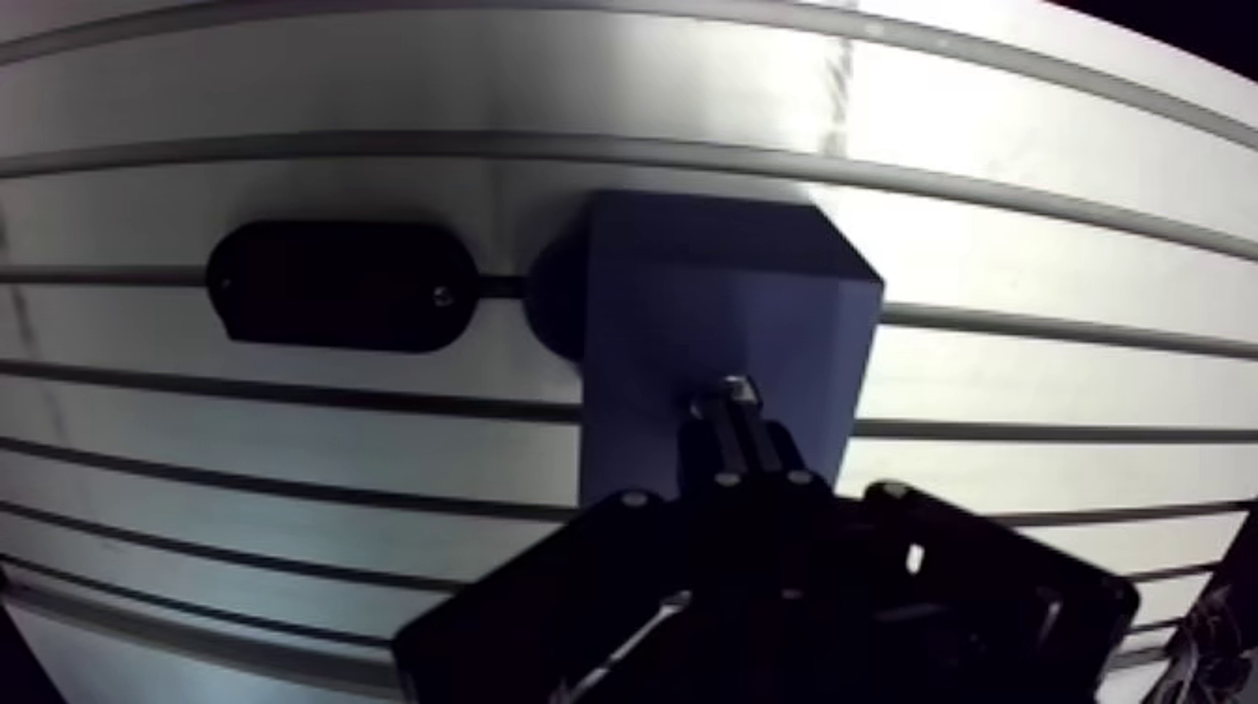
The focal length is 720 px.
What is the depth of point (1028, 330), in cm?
25.3
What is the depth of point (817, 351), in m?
0.178
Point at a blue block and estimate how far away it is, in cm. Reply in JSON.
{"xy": [736, 289], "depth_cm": 17.1}
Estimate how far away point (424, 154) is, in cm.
22.9
